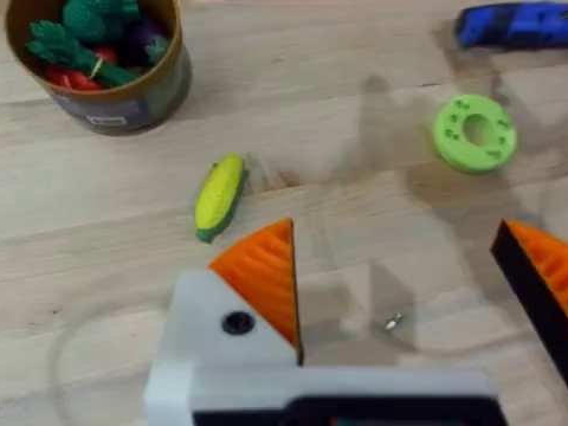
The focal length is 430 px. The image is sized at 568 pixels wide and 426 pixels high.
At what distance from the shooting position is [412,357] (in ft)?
1.361

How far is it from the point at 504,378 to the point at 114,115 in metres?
0.447

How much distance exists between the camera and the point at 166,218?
1.400 feet

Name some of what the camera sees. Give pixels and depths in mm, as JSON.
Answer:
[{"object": "vegetable", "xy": [218, 195], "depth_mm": 405}, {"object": "tiny screw", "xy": [393, 321], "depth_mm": 422}]

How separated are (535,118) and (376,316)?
0.301 metres

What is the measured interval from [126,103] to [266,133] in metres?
0.145

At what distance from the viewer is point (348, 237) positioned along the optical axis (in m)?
0.438

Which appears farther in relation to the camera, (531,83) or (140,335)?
(531,83)

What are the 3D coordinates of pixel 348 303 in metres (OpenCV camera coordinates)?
(0.064, 0.089, 0.422)

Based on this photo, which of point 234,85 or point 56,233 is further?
point 234,85

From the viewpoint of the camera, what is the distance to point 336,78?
0.483 metres

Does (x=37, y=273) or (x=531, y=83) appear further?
(x=531, y=83)

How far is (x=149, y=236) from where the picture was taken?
0.421 meters

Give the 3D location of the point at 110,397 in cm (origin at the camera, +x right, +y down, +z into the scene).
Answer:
(-15.4, 16.3, 38.5)

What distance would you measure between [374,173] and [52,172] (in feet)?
1.063

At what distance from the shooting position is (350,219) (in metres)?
0.443

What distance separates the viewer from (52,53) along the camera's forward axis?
365mm

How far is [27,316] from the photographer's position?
39.5 cm
